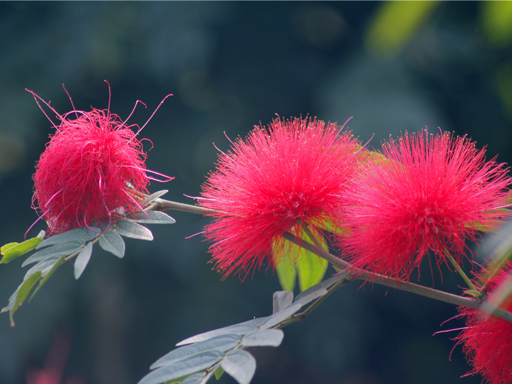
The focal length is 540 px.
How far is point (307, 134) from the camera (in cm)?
20.0
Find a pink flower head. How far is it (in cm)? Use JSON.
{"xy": [422, 203], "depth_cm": 17.7}
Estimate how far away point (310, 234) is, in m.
0.193
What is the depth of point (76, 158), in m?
0.193
